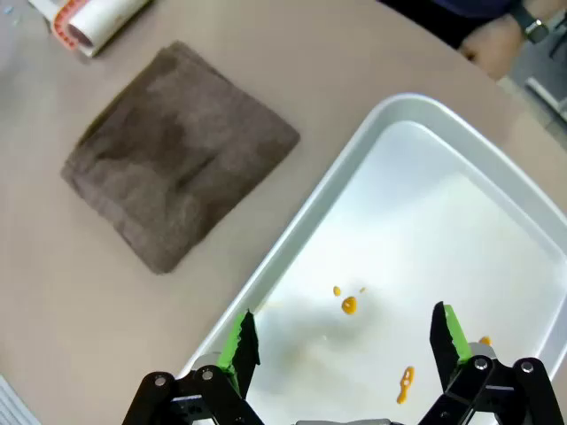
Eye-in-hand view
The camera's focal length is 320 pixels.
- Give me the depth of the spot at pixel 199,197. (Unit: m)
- Depth: 0.245 meters.
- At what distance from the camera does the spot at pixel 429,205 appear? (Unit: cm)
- The camera is 25.0 centimeters from the spot at pixel 429,205.
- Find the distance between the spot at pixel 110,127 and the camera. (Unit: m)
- 0.259 meters or so.
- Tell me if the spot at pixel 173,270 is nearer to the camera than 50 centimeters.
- Yes.
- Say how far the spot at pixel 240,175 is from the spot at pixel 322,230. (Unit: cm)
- ~7.7 centimeters
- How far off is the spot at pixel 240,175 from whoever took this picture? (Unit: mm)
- I'd say 251 millimeters.
